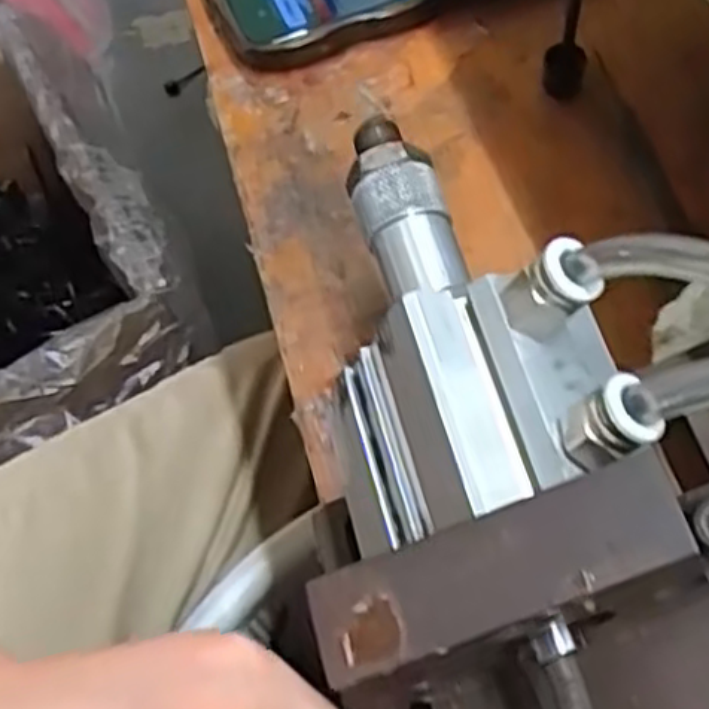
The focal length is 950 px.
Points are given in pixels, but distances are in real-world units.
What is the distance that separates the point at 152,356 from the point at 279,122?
1.004ft

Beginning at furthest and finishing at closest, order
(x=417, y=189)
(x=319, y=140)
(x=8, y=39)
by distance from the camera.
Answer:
(x=8, y=39)
(x=319, y=140)
(x=417, y=189)

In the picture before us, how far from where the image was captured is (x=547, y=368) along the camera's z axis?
201mm

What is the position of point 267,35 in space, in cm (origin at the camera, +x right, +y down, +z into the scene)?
(-3.3, -12.2, 35.3)

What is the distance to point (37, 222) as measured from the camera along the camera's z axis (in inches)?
35.60

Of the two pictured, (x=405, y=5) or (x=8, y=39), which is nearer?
(x=405, y=5)

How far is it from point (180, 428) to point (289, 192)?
17.7cm

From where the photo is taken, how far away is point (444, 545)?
0.180 m

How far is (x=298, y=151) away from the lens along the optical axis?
34.2cm

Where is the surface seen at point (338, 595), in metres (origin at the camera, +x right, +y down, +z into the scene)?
(-0.003, 0.044, 0.183)

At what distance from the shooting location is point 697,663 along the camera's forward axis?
0.222 meters

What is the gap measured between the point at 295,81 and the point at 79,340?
12.28 inches

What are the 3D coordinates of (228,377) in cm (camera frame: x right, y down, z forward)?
(-6.3, 1.0, 48.7)

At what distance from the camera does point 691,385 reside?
175mm

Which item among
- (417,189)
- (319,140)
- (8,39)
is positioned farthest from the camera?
(8,39)

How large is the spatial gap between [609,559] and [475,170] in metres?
0.195

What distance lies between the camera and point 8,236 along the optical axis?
0.849 m

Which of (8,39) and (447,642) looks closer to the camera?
(447,642)

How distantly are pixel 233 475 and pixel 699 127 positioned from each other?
263 millimetres

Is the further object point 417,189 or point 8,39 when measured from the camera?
point 8,39

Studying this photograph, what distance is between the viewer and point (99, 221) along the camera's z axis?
0.656 m

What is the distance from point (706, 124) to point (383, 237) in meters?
0.166

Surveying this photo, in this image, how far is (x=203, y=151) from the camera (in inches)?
49.66
